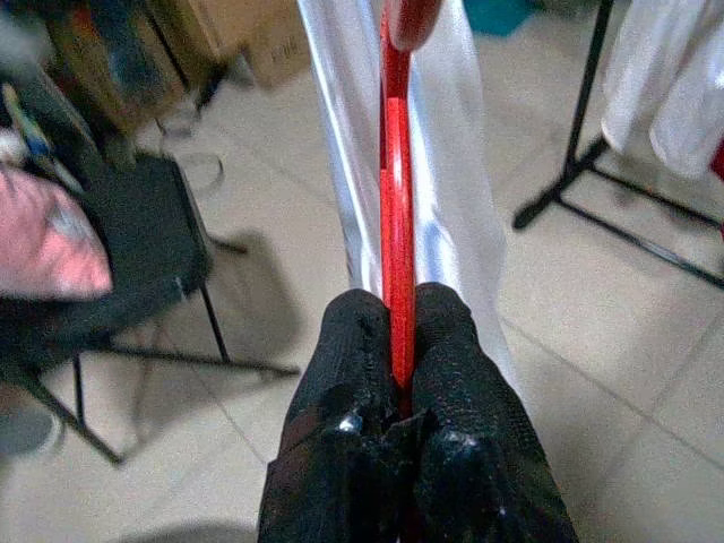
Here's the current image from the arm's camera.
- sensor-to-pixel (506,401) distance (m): 0.063
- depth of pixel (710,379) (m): 0.809
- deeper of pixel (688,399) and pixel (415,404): pixel (688,399)
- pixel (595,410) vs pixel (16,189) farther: pixel (595,410)
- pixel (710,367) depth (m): 0.820
